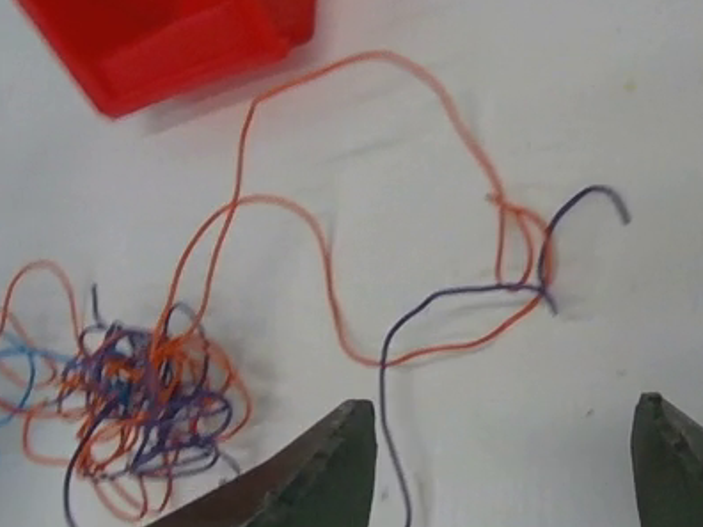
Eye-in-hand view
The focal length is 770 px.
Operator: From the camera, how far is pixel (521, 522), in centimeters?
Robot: 24.3
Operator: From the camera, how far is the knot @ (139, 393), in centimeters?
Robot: 35.9
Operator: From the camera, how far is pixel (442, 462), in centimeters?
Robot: 26.9
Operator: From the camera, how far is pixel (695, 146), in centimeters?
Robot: 23.7
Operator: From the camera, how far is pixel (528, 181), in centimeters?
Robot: 27.5
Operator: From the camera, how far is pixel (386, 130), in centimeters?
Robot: 32.8
